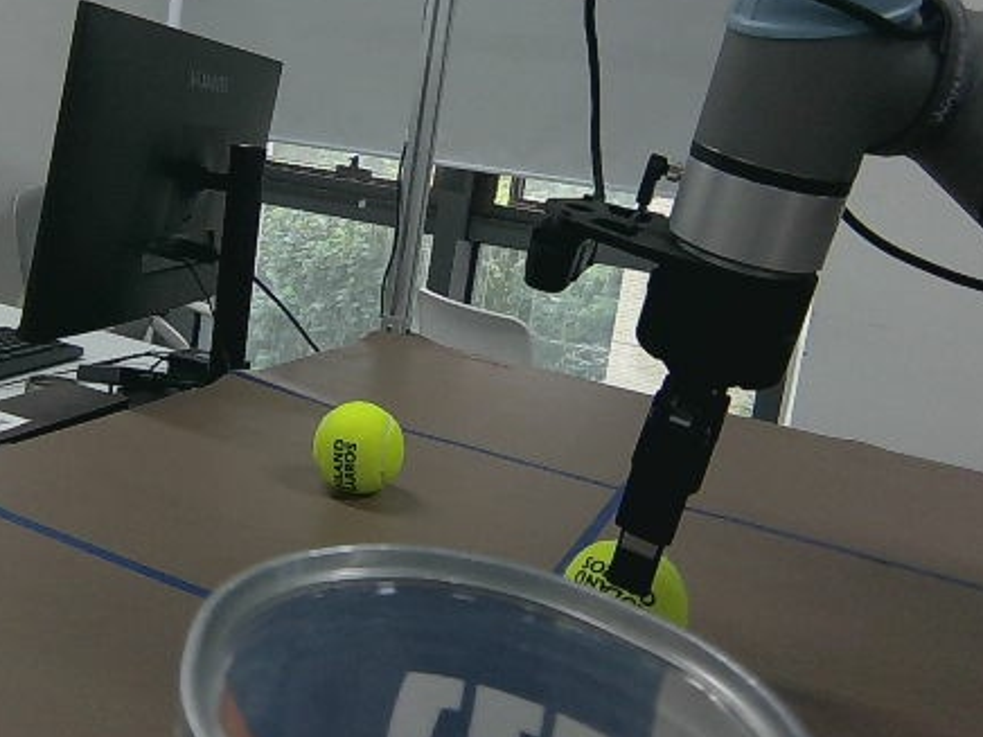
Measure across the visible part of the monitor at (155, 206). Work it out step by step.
Real size ≈ 31.1 cm
Edge pixels: (135, 319), (187, 35)
Size in pixels = √((187 - 135)² + (319 - 35)²) = 289 px
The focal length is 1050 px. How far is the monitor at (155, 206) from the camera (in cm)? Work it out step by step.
Distance = focal length · real size / size in pixels = 1050 · 31.1 / 289 = 113.0 cm
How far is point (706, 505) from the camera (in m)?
0.87
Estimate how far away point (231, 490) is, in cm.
75.0
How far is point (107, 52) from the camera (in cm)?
96.7
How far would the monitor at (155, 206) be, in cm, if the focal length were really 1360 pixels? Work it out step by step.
Distance = focal length · real size / size in pixels = 1360 · 31.1 / 289 = 146.4 cm
